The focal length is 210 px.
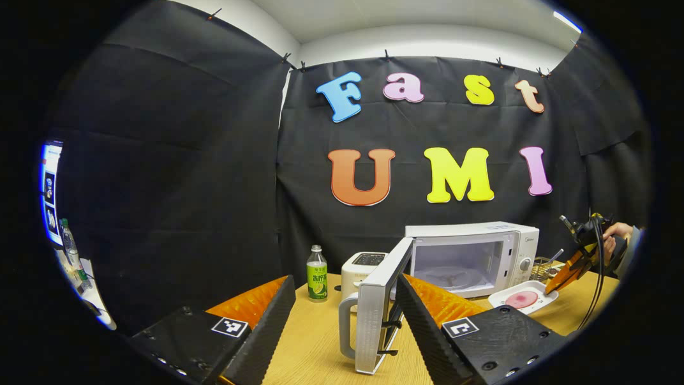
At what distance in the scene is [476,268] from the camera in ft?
1.890

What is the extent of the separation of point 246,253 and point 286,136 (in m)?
0.720

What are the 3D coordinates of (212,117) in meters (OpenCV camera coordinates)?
(-0.547, -0.350, 0.679)

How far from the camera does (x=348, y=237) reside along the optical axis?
94.7cm

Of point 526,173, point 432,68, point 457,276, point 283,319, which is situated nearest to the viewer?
point 283,319

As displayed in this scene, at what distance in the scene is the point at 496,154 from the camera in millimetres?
825

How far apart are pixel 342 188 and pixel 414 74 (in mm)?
882

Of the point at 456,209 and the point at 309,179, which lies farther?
the point at 309,179

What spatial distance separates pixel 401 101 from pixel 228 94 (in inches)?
34.66

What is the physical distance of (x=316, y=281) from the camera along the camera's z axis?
0.519 m

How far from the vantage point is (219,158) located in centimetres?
72.4

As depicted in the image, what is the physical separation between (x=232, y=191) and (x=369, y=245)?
2.218ft

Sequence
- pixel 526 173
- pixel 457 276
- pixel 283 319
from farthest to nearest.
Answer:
1. pixel 526 173
2. pixel 457 276
3. pixel 283 319

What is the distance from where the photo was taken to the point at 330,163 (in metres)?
1.013

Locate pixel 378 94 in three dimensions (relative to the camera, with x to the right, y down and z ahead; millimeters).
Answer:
(195, -624, 1008)

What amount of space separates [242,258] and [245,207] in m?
0.259

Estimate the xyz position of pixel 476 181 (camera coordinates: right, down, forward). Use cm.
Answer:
(66.0, -5.9, 84.4)

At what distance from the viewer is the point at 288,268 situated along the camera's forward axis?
98.5cm

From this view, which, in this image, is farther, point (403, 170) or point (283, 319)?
point (403, 170)

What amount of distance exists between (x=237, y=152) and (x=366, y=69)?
0.929 meters

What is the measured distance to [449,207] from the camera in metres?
0.870

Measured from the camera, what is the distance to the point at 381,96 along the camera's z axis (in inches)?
39.44

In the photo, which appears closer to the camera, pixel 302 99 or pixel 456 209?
pixel 456 209
